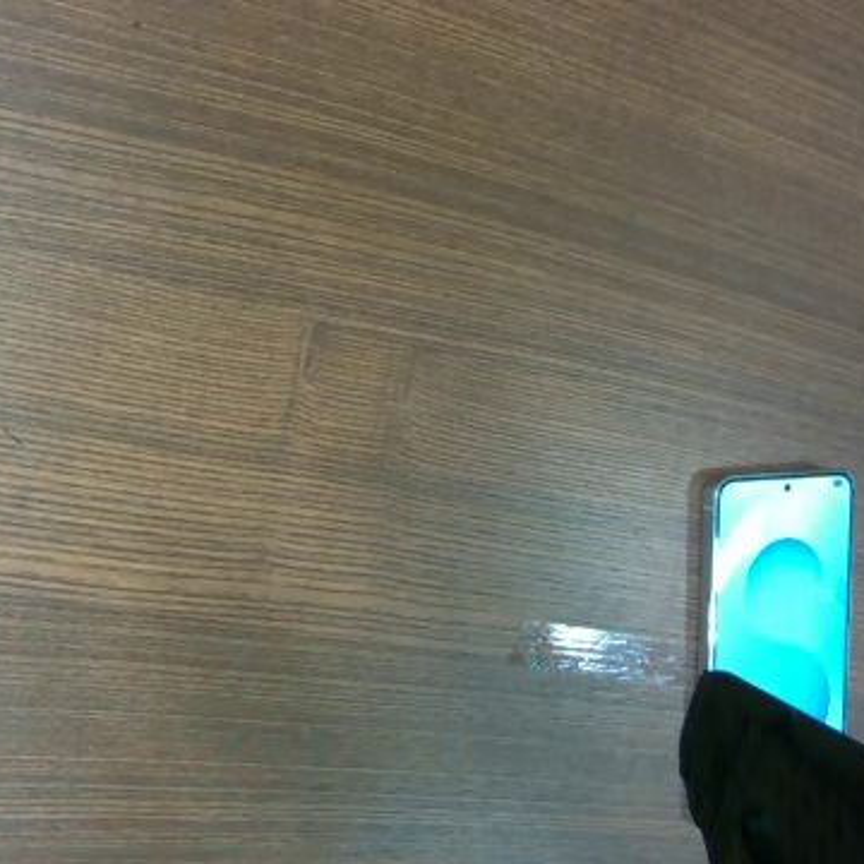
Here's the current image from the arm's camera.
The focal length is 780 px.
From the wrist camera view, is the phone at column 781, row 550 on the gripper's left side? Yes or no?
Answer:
No
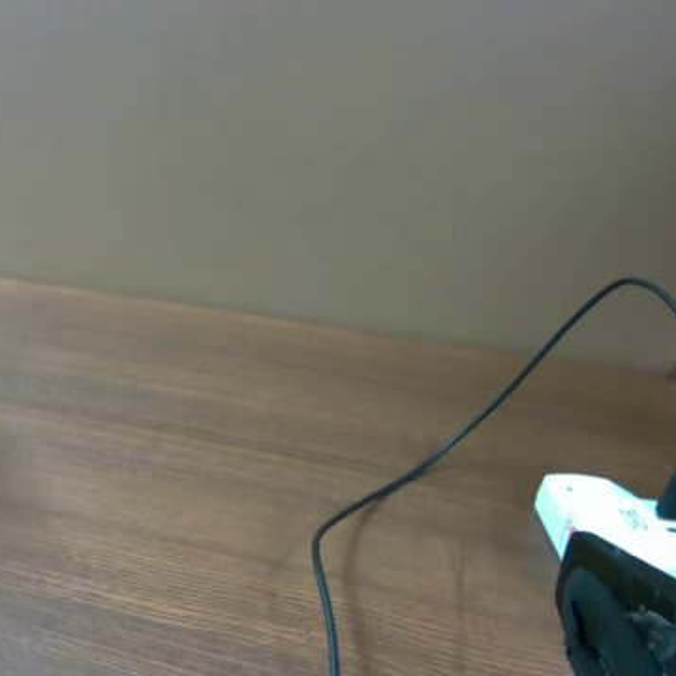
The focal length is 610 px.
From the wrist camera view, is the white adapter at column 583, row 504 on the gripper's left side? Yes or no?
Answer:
No
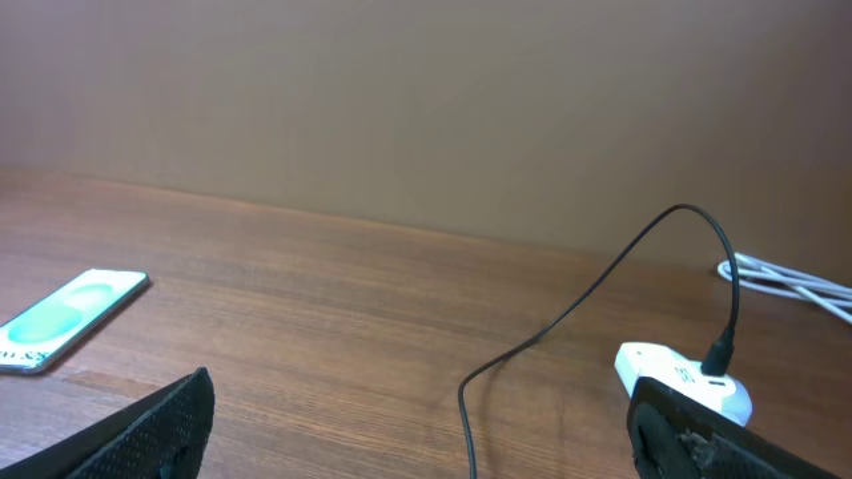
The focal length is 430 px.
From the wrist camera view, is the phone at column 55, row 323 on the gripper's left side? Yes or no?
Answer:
Yes
